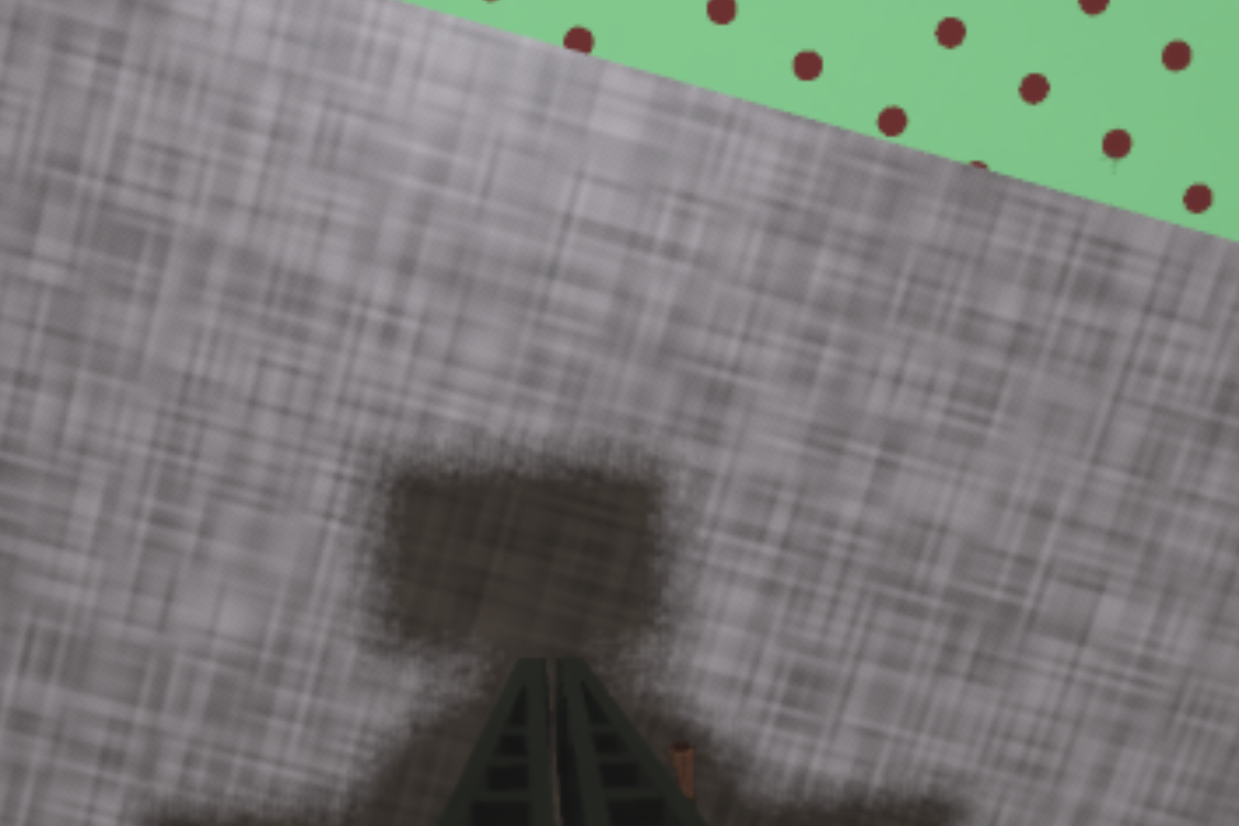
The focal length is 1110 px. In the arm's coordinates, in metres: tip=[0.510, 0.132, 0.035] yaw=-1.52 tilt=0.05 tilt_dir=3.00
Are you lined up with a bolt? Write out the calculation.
Bolt: pixel (684, 768)
Where the gripper would land: (543, 559)
Offset right in the picture: about 0.025 m
Offset up in the picture: about -0.038 m
Picture right, in the arm's axes = (cos(yaw), sin(yaw)) = (cos(-1.52), sin(-1.52)) = (0.051, -0.999)
Picture up, in the arm's axes = (-sin(yaw), cos(yaw)) = (0.999, 0.051)
Move = offset right * picture right + offset up * picture up = 0.025 * (0.051, -0.999) + (-0.038) * (0.999, 0.051) = (-0.037, -0.027) m
New position = tip + move = (0.510, 0.132) + (-0.037, -0.027) = (0.473, 0.105) m
Length of the move = sqrt((-0.037)^2 + (-0.027)^2) = 0.046 m
Lined up (within 0.02 m)? 0.046 >= 0.02, so no
